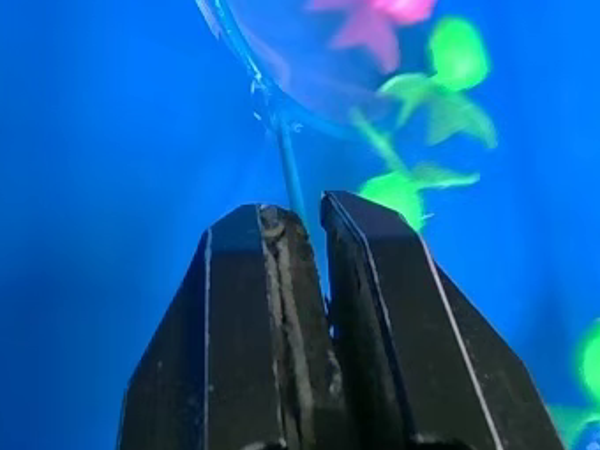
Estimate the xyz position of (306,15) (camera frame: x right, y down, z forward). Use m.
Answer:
(0.002, -0.054, 0.176)

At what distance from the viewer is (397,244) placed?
0.077 metres

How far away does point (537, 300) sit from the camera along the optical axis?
0.195 m

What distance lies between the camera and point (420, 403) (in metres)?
0.060

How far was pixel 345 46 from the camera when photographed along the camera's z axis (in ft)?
0.590

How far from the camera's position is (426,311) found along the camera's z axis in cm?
6.9

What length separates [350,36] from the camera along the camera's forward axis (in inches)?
7.15

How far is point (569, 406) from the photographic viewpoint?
0.190m

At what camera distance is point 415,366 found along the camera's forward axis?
0.063 m

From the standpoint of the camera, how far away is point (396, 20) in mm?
191

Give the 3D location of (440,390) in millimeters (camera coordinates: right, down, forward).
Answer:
(12, 14, 62)

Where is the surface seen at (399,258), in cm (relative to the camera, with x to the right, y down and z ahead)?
(1.0, 0.3, 7.4)
